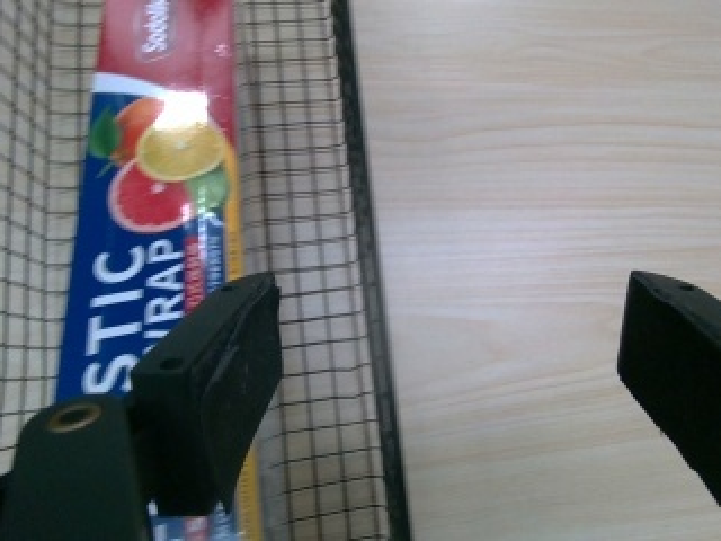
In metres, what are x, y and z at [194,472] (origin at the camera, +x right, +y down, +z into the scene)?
(-0.023, 0.028, 0.070)

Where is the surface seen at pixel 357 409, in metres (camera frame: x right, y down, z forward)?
(-0.001, 0.067, 0.239)

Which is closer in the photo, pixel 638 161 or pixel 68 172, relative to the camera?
pixel 68 172

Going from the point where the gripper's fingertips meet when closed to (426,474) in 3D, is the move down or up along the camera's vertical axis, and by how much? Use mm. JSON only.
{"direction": "down", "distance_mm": 91}

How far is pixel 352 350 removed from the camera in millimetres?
244

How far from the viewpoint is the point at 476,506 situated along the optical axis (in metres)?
0.232

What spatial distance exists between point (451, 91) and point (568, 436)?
199 mm

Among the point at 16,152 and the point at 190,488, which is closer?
the point at 190,488

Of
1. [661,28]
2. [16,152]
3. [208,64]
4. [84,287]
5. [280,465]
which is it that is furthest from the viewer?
[661,28]

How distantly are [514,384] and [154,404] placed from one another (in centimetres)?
21.1

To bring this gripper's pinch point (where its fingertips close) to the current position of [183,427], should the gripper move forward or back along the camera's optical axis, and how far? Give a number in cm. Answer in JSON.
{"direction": "back", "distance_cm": 4.4}

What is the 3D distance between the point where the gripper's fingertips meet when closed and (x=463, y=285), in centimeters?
14.6

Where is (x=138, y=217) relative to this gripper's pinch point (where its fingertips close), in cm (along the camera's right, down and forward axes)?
(-8.9, -2.4, 4.7)

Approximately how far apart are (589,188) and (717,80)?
0.126 metres

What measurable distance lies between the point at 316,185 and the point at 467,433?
14.8cm

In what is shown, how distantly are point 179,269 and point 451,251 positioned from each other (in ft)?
0.485

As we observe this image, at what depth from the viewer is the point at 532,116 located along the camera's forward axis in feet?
0.911

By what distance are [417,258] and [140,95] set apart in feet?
0.468

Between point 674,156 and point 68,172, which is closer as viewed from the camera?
point 68,172

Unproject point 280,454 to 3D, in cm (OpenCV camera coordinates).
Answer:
(-3.7, 8.6, 23.3)

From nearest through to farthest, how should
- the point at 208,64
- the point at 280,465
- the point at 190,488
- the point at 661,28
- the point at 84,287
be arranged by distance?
the point at 190,488 < the point at 84,287 < the point at 208,64 < the point at 280,465 < the point at 661,28

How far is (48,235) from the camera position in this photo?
0.246 metres

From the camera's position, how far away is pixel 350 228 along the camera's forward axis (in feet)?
0.841

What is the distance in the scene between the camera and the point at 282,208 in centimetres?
25.7

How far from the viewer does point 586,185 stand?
0.888ft

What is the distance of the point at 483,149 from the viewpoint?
271 mm

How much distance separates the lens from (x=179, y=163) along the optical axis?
169 millimetres
